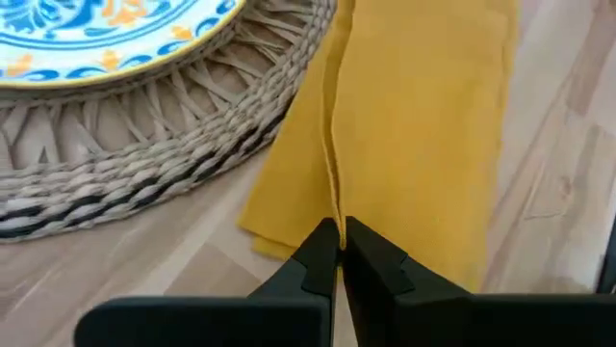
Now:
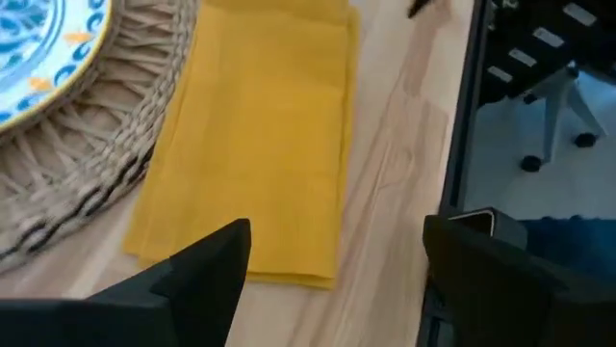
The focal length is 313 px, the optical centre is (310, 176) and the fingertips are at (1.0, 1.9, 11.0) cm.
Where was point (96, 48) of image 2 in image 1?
[242, 3]
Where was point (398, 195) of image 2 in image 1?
[550, 233]
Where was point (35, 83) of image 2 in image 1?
[176, 31]
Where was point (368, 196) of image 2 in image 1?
[512, 223]
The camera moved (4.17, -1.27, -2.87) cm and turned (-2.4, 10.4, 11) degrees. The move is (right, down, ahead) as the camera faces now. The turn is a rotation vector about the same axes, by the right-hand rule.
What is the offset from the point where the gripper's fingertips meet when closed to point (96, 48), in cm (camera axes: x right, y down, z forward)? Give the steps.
Same point in image 1: (242, 3)
Lens distortion: small
Corrected for the turn = (242, 3) rotated by (2.4, -10.4, -11) degrees = (140, -4)
Parallax in y = -4 - 48 = -52 px
Pixels from centre = -4 - 176 = -180 px
Depth = (focal length × move down - pixels from centre × move ahead) / parallax = (313 × (-1.27) - (-180) × (-2.87)) / (-52) = (-397.51 - 516.6) / (-52) = -914.11 / (-52) = 17.6 cm
Right of the camera ≈ -12.2 cm
Down from the camera ≈ -7.3 cm
Offset = (right, down, depth) - fingertips = (-12.2, -7.3, 17.6) - (1.0, 1.9, 11.0) = (-13.2, -9.2, 6.6) cm
Between the fingers? no
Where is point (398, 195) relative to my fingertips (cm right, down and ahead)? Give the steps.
Same point in image 1: (550, 233)
Lens distortion: small
Corrected for the turn = (550, 233) rotated by (2.4, -10.4, -11) degrees = (474, 178)
Parallax in x = 474 - 398 = 76 px
Pixels from centre = 474 - 310 = 164 px
Depth = (focal length × move right - pixels from centre × move ahead) / parallax = (313 × 4.17 - 164 × (-2.87)) / 76 = (1305.21 - (-470.68)) / 76 = 1775.89 / 76 = 23.4 cm
Right of the camera = (x - centre x) × depth / focal length = (398 - 310) × 23.4 / 313 = 6.6 cm
Down from the camera = (y - centre y) × depth / focal length = (195 - 176) × 23.4 / 313 = 1.4 cm
Offset = (right, down, depth) - fingertips = (6.6, 1.4, 23.4) - (1.0, 1.9, 11.0) = (5.6, -0.5, 12.4) cm
Between the fingers? no
